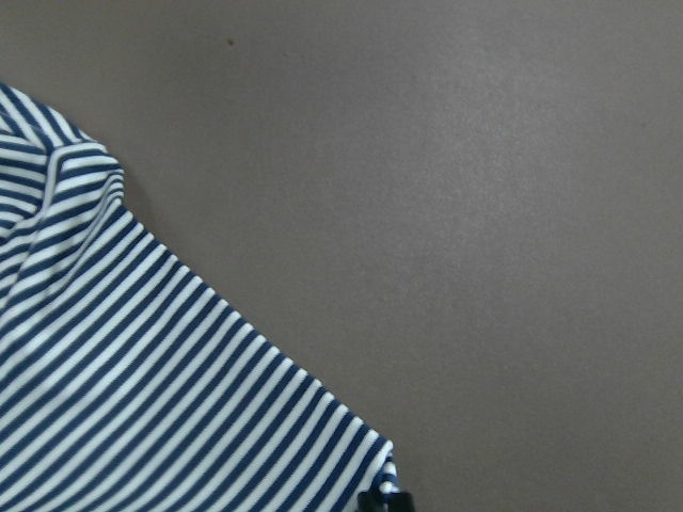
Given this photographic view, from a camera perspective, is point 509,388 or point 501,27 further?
point 501,27

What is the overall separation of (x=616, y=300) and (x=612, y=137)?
67 mm

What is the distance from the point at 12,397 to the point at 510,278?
0.577ft

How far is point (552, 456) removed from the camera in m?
0.167

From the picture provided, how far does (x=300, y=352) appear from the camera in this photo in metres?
0.175

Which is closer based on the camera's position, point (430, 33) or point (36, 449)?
point (36, 449)

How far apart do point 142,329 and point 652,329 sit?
0.182 meters

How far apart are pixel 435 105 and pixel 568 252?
0.254ft

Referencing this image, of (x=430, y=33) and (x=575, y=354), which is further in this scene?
(x=430, y=33)

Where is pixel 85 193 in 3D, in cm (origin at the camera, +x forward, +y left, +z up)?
(17.7, 9.2, 2.2)

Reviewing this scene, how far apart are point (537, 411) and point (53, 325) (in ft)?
0.551

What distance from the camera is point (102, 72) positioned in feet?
0.660

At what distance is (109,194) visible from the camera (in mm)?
181

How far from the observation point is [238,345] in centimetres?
17.2

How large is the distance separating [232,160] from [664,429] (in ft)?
0.603

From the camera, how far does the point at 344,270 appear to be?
0.599 feet

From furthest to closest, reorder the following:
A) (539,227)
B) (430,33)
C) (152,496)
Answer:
(430,33), (539,227), (152,496)

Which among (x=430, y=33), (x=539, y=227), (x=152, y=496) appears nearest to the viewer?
(x=152, y=496)

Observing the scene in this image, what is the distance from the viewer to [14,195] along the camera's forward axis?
0.180 metres

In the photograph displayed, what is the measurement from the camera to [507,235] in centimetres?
18.7

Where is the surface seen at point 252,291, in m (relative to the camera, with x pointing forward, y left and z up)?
(0.180, 0.033, -0.014)

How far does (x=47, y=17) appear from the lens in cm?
20.7

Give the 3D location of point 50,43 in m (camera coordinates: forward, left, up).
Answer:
(0.204, 0.121, 0.088)
